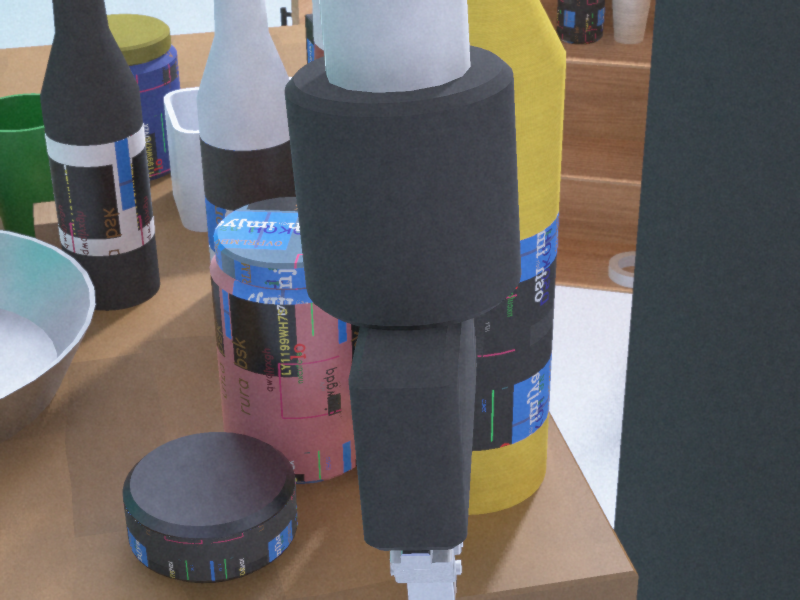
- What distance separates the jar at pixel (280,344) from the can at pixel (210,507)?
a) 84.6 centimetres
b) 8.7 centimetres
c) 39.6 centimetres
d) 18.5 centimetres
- b
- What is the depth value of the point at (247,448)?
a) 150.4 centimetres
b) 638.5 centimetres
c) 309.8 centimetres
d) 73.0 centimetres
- d
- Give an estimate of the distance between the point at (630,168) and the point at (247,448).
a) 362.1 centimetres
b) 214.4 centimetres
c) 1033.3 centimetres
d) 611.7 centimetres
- b
